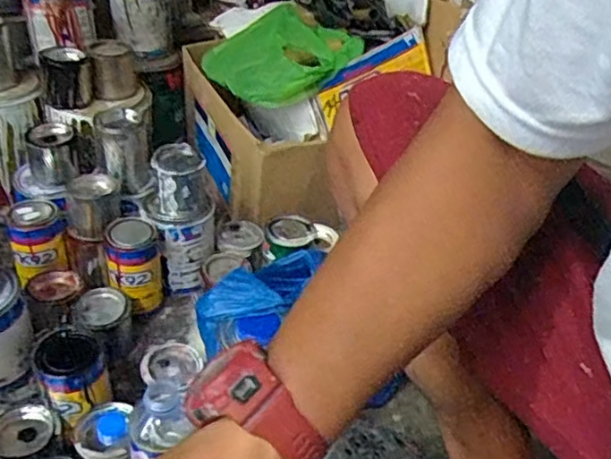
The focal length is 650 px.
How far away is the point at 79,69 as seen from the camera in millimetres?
946

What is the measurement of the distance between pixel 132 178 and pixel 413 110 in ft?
1.827

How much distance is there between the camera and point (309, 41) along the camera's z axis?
1.046 m

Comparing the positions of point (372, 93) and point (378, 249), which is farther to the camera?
point (372, 93)

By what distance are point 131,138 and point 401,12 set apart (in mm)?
484

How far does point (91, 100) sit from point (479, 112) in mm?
781

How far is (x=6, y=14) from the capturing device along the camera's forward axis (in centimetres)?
115.5

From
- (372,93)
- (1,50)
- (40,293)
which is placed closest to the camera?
(372,93)

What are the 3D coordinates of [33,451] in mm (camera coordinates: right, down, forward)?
(-281, 229, 674)

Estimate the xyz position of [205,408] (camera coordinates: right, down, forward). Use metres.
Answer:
(-0.051, 0.090, 0.328)

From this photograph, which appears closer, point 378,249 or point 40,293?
point 378,249

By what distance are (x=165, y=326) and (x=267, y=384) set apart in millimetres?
630

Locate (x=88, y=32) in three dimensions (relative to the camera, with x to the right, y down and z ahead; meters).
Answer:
(-0.358, -0.324, 1.063)

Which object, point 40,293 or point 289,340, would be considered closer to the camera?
point 289,340

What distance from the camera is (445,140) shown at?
35.7 centimetres

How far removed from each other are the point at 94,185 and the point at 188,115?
34.2cm

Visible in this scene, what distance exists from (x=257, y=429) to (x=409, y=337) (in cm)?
9.2

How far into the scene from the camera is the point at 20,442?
2.245ft

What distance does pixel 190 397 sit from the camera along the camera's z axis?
337mm

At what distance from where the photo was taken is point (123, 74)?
38.97 inches

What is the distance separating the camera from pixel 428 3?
1018mm

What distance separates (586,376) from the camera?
1.371ft

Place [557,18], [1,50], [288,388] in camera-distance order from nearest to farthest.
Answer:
[557,18] < [288,388] < [1,50]
